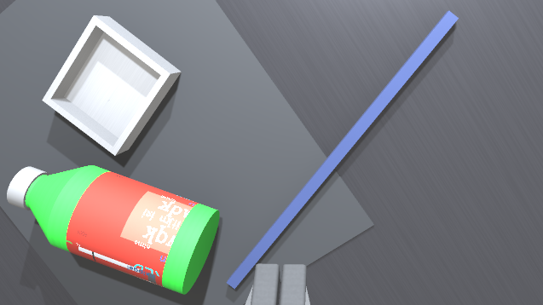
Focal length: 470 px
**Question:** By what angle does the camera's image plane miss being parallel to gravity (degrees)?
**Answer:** 72 deg

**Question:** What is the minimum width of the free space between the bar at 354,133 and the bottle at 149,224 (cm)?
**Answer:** 2.2 cm

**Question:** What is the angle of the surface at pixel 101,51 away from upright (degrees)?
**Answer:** 90 deg

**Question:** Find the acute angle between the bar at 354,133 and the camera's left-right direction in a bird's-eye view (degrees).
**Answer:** 53 deg

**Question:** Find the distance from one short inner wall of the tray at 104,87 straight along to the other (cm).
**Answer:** 6.7 cm

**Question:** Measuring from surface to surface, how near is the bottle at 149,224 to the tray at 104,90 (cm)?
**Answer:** 1.3 cm

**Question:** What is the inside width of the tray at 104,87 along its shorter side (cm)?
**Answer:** 5.8 cm

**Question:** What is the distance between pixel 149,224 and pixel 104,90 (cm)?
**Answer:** 11.2 cm

